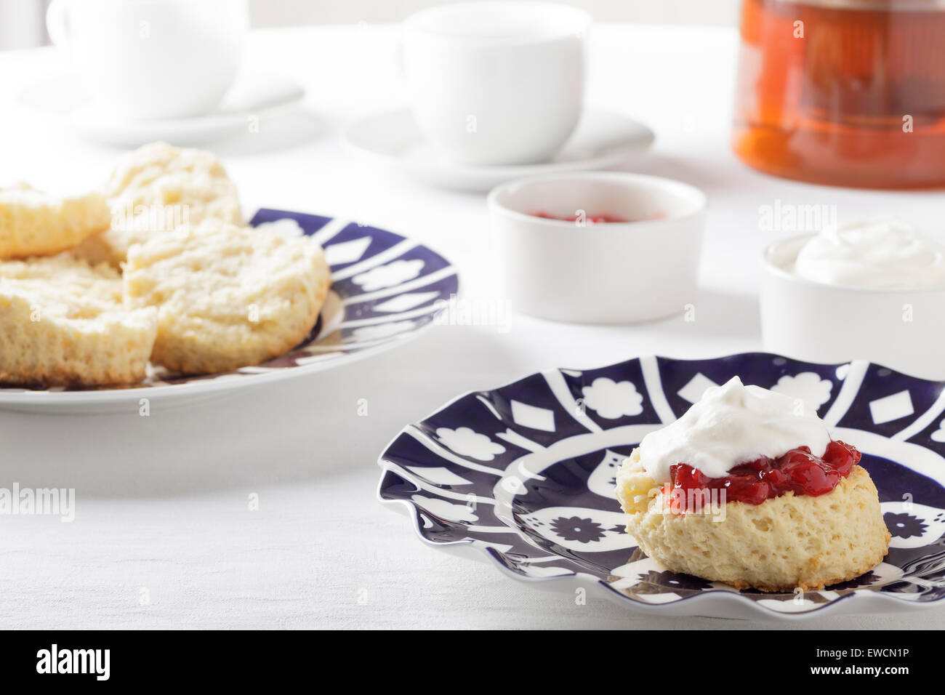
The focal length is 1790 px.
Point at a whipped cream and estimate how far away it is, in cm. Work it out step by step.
Pixel: (733, 431)
Endpoints: (641, 450), (816, 416)
Size in pixels = sqrt((816 - 641)**2 + (450 - 416)**2) = 178 px
True size ~ 4.6 cm
Depth = focal length * true size / size in pixels = 1790 * 4.6 / 178 = 46.3 cm
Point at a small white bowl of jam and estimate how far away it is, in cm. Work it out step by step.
Pixel: (597, 245)
Endpoints: (495, 241), (699, 248)
Size in pixels = sqrt((699 - 495)**2 + (248 - 241)**2) = 204 px
True size ~ 7.2 cm
Depth = focal length * true size / size in pixels = 1790 * 7.2 / 204 = 63.2 cm
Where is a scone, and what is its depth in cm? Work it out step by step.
Pixel: (753, 494)
Endpoints: (623, 464), (887, 531)
Size in pixels = sqrt((887 - 623)**2 + (531 - 464)**2) = 272 px
True size ~ 6.8 cm
Depth = focal length * true size / size in pixels = 1790 * 6.8 / 272 = 44.8 cm
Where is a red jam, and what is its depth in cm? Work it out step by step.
Pixel: (769, 475)
Endpoints: (673, 489), (858, 461)
Size in pixels = sqrt((858 - 673)**2 + (489 - 461)**2) = 187 px
True size ~ 4.7 cm
Depth = focal length * true size / size in pixels = 1790 * 4.7 / 187 = 45.0 cm
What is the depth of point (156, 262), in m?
0.59
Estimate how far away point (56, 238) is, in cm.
60.7
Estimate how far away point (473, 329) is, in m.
0.64
